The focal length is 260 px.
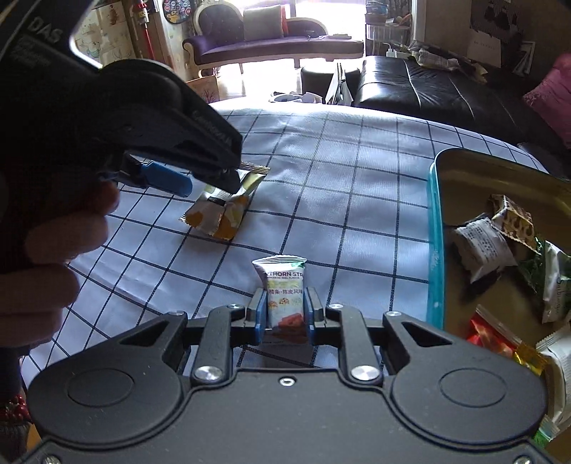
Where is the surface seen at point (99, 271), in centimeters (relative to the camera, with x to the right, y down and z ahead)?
(-17.4, 3.5, 19.8)

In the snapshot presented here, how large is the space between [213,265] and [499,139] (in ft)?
3.842

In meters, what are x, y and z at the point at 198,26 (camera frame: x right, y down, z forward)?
(-0.889, -2.041, 1.936)

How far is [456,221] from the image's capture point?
0.192 m

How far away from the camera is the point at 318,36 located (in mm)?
1920

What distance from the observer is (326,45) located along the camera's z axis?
5.978 feet

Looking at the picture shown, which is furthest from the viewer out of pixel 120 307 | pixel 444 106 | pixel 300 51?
pixel 300 51

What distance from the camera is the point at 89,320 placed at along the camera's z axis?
16.6 cm

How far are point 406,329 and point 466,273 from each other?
12.5 cm

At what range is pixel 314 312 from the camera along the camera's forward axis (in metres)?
0.102

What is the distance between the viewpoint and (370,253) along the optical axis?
18.7cm

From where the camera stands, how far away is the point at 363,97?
0.981 m

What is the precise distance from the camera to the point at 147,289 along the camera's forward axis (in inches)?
7.22

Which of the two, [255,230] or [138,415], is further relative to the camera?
[255,230]

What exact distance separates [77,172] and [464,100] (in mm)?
1320

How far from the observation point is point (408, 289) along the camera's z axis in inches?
6.50

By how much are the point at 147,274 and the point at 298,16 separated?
108.59 inches

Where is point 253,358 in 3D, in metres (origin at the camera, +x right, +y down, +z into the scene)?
(-0.022, 0.077, 0.150)

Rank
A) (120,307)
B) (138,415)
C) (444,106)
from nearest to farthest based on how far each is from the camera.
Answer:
(138,415) < (120,307) < (444,106)

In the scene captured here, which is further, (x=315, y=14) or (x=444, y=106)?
(x=315, y=14)

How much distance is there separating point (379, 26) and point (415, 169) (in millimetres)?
2111

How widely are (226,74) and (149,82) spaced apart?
3063mm

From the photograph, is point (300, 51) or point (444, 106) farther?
point (300, 51)
